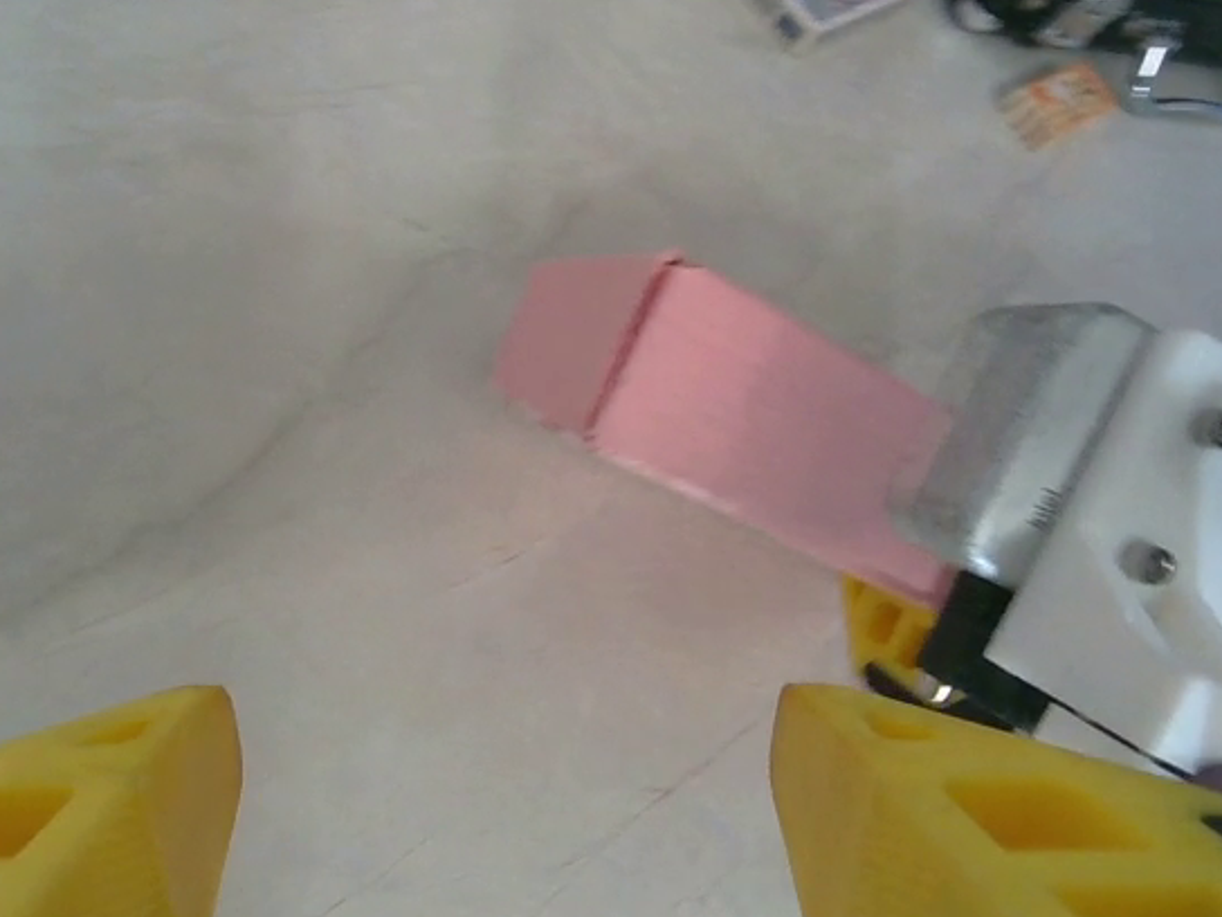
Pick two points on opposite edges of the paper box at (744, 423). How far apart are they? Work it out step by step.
Real size ≈ 4.3 cm
Edge pixels: (705, 504), (794, 320)
Size in pixels = √((794 − 705)² + (504 − 320)²) = 204 px
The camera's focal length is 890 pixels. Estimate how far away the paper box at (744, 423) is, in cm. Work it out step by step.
Depth = focal length × real size / size in pixels = 890 × 4.3 / 204 = 18.8 cm
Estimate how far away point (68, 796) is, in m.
0.07
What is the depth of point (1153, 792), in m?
0.07
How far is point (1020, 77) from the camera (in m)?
0.44
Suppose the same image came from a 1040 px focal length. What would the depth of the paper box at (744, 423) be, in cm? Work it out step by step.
Depth = focal length × real size / size in pixels = 1040 × 4.3 / 204 = 21.9 cm
